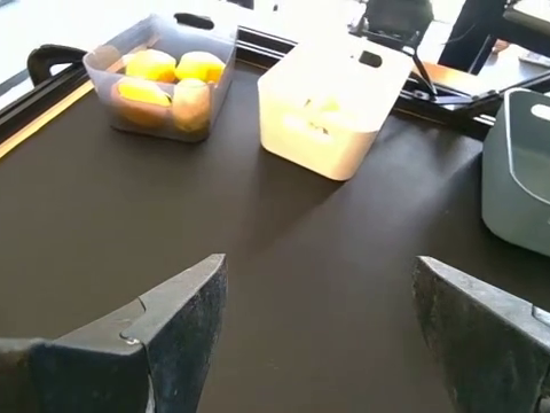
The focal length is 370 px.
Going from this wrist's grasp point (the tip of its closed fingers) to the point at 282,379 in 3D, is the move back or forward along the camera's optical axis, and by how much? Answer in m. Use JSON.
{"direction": "forward", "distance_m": 0.174}

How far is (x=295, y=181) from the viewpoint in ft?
1.380

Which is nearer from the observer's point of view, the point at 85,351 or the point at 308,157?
the point at 85,351

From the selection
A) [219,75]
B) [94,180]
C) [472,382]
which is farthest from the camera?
[219,75]

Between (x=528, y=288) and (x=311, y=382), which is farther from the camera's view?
(x=528, y=288)

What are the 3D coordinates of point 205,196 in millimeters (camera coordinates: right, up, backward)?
(-73, 10, -391)

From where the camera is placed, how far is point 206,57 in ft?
1.574

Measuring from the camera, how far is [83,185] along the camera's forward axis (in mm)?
379

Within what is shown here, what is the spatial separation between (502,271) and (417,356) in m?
0.145

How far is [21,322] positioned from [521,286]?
1.483 feet

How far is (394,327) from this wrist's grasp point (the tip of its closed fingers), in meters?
0.248

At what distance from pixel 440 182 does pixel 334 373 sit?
27.4 centimetres

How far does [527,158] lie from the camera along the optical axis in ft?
1.603

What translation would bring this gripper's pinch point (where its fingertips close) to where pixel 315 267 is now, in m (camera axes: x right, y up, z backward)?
(0.028, -0.038, -0.241)

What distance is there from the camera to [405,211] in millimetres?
413

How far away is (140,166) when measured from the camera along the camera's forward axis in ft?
1.331

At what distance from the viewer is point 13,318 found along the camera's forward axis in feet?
0.939

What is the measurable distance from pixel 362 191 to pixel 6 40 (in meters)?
2.355

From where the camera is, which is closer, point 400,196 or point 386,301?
point 386,301

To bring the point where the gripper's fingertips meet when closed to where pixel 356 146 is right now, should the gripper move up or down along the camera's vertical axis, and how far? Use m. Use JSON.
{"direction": "up", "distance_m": 0.081}

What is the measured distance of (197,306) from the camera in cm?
8.7

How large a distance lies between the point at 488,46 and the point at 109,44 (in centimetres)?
71.5

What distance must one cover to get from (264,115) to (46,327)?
283mm

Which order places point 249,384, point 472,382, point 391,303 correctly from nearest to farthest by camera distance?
1. point 472,382
2. point 249,384
3. point 391,303

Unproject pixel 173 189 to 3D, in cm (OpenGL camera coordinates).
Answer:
(-10.6, 1.7, -39.1)

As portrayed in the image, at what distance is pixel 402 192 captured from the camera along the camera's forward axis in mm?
431

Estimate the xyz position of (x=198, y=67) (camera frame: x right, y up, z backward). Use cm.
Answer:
(-9.7, 17.7, -47.4)
